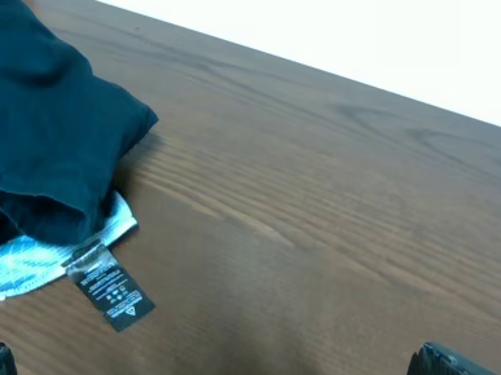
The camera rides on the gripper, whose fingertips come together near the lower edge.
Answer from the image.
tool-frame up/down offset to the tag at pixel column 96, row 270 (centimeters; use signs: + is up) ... -8
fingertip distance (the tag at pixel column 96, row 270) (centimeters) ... 20
